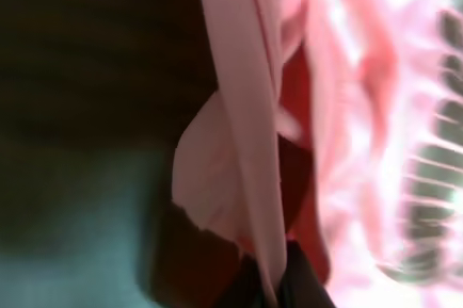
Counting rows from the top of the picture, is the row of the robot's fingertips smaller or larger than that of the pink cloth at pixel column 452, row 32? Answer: Larger
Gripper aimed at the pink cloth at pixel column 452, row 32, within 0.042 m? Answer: No
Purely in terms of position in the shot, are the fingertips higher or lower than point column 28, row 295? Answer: Higher
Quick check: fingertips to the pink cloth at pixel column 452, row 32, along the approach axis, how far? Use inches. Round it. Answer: About 4 in
